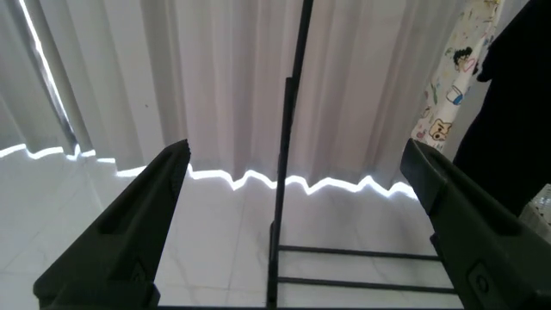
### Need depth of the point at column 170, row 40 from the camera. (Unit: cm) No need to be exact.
113 cm

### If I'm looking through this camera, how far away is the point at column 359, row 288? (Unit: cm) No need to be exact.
105 cm

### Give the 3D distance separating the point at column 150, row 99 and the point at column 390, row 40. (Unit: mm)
1044 mm

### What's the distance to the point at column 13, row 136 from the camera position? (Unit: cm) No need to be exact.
144 cm

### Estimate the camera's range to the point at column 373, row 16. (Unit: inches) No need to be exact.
42 in

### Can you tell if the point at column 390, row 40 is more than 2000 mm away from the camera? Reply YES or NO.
NO

